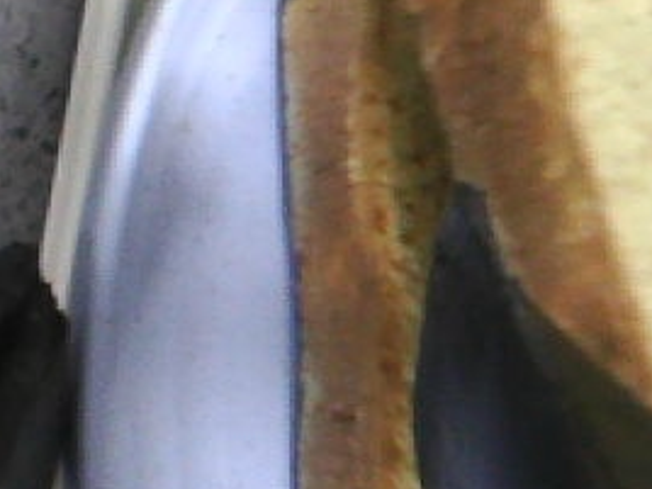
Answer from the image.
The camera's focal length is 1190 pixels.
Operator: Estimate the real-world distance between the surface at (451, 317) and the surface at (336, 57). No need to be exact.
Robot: 60 millimetres.
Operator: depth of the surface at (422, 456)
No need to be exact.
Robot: 131 millimetres.
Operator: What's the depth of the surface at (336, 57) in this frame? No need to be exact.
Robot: 172 millimetres.
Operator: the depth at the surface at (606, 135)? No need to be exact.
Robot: 149 millimetres.
